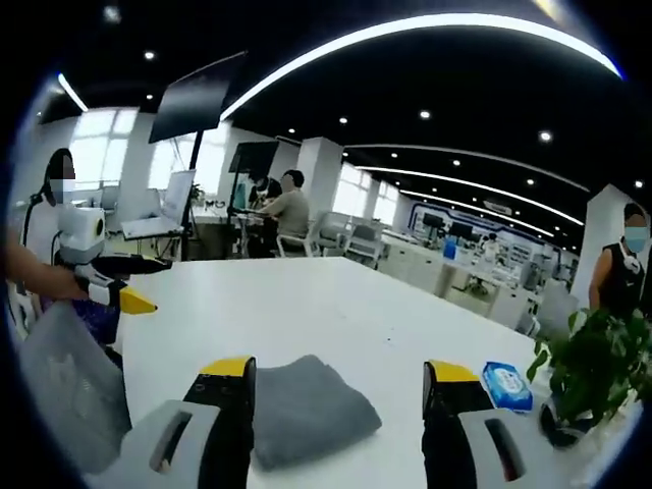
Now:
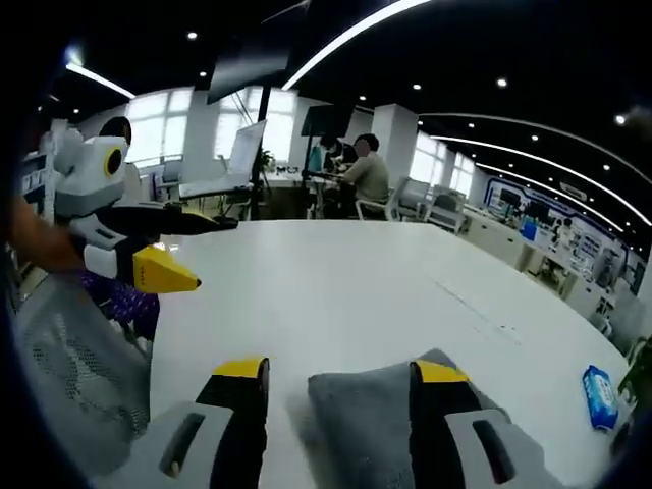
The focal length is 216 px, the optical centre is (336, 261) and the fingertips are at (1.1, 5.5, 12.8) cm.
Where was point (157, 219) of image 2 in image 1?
[128, 264]
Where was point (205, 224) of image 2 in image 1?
[157, 266]
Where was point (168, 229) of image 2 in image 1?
[136, 274]
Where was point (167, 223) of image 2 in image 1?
[134, 267]
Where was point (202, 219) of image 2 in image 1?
[156, 263]
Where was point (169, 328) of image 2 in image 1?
[133, 344]
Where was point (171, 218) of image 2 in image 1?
[136, 263]
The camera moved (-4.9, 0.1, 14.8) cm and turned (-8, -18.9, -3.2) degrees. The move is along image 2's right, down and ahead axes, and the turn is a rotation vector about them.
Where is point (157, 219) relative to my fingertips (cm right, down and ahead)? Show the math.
Match in image 1: (128, 264)
Lens distortion: too large to triangulate
Estimated depth: about 15.6 cm
Right of the camera: about -17.7 cm
Down from the camera: about -4.2 cm
From the fingertips = (right, down, depth) - fingertips = (-17.7, -4.2, 15.6) - (1.1, 5.5, 12.8) = (-18.8, -9.7, 2.8) cm
Between the fingers? no
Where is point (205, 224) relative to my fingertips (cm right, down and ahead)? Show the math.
Match in image 1: (157, 266)
Lens distortion: too large to triangulate
Estimated depth: about 19.3 cm
Right of the camera: about -13.7 cm
Down from the camera: about -3.9 cm
From the fingertips = (right, down, depth) - fingertips = (-13.7, -3.9, 19.3) - (1.1, 5.5, 12.8) = (-14.8, -9.4, 6.5) cm
Between the fingers? no
